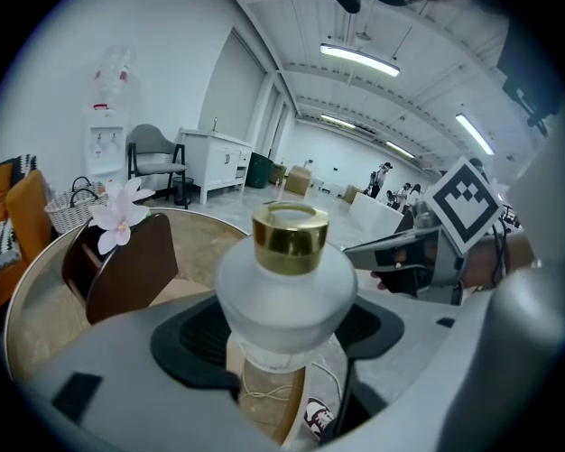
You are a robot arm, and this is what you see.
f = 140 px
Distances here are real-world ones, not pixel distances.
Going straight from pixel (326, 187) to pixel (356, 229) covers 3.79 metres.
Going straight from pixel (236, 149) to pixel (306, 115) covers 4.90 metres.
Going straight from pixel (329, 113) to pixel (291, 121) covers 1.51 metres.
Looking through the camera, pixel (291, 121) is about 4.48 metres away.
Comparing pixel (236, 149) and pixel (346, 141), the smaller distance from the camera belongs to pixel (236, 149).
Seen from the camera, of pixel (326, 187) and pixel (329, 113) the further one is pixel (326, 187).
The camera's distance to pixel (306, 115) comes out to 4.62 metres.
